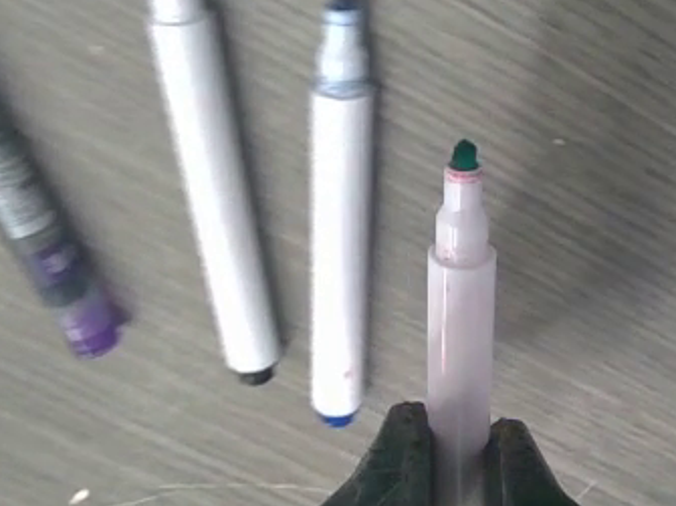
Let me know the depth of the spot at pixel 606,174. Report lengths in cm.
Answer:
about 13.6 cm
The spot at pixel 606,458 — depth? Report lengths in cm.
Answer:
about 17.0 cm
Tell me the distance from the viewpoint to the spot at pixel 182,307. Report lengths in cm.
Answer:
about 17.8 cm
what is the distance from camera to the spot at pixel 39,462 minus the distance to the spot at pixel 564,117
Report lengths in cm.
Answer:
about 8.9 cm
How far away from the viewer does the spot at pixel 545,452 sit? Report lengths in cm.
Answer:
about 17.4 cm
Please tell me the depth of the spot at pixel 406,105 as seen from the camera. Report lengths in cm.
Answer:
about 14.0 cm
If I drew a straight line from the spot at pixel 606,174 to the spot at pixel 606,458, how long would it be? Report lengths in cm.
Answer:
about 6.6 cm
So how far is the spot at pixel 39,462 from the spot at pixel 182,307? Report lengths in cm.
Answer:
about 7.2 cm
